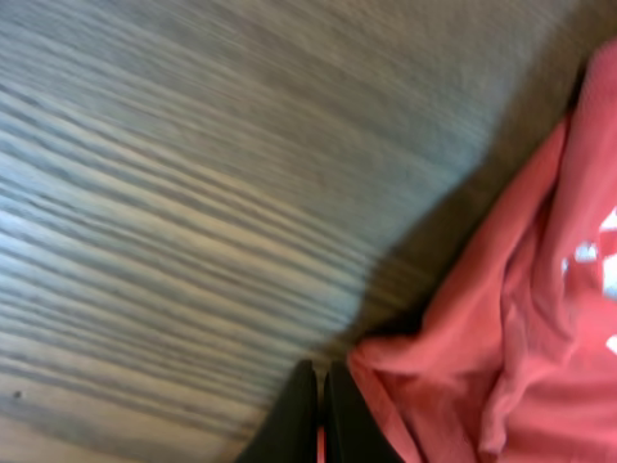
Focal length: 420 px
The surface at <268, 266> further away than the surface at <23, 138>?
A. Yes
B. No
A

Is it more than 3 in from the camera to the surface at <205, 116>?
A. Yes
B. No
A

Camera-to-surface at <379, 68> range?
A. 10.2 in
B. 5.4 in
B

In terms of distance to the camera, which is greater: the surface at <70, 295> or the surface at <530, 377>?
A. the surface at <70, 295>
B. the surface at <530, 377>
B

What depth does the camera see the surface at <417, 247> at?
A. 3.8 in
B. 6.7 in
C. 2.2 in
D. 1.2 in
B

